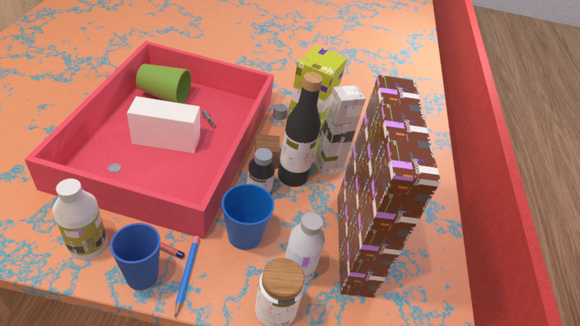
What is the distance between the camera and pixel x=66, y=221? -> Roughly 60.1 centimetres.
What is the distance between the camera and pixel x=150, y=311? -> Roughly 63.0 centimetres.
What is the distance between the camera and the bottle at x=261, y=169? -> Roughly 74.6 centimetres.
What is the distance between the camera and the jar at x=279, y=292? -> Roughly 56.7 centimetres.
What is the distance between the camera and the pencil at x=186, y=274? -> Roughly 66.7 centimetres.
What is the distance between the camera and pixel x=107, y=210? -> Roughly 73.8 centimetres.
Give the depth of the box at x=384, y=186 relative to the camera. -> Maybe 52.2 centimetres.
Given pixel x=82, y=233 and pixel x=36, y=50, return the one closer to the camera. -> Pixel x=82, y=233, it seems.
